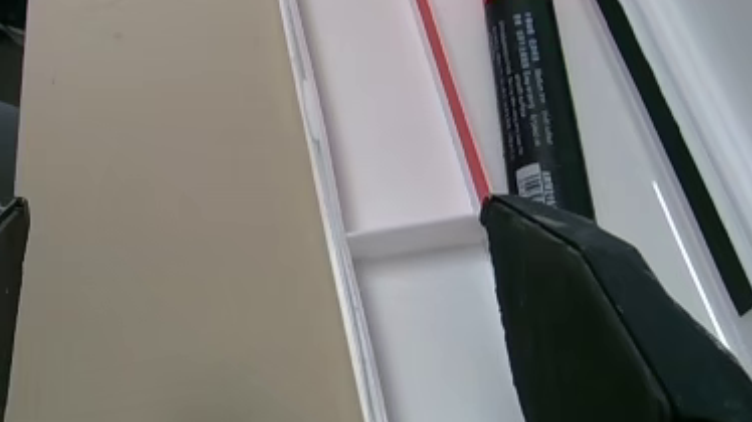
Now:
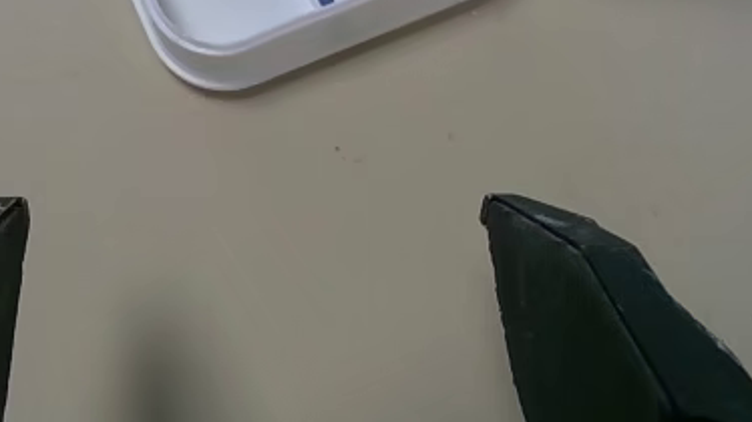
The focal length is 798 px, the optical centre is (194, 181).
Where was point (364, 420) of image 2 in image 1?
out of view
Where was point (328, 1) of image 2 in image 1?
out of view
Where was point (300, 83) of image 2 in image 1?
out of view
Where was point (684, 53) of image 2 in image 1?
out of view
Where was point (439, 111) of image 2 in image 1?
out of view
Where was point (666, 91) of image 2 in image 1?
out of view
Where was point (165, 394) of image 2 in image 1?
out of view
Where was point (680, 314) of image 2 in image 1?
on the gripper
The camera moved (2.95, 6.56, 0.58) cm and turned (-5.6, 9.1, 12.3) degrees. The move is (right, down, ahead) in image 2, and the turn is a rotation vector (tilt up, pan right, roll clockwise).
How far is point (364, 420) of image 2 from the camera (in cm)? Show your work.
In image 1: out of view, so can't triangulate
Depth: about 15.0 cm
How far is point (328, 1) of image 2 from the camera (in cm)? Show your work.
In image 1: out of view, so can't triangulate
Depth: about 17.2 cm
